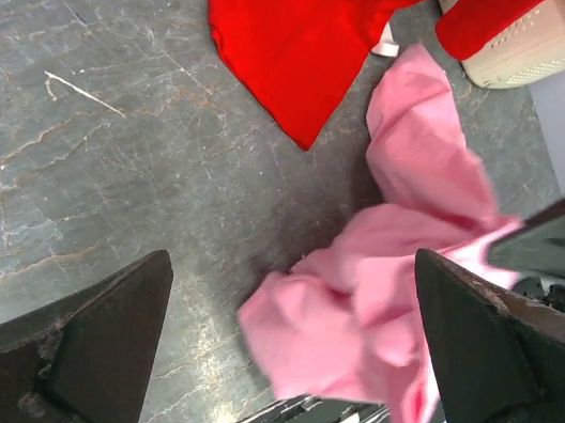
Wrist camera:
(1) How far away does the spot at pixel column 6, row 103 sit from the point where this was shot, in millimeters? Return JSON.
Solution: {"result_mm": 330}
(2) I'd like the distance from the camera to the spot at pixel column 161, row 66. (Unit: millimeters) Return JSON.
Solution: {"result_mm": 397}
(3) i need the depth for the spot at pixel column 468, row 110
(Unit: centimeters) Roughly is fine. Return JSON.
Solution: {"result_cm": 63}
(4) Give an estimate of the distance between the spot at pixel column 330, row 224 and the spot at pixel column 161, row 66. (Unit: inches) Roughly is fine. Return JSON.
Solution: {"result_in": 9}
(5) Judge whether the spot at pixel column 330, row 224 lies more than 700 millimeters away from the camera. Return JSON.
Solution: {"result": false}
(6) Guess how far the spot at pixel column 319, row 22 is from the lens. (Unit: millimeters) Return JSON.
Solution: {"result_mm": 495}
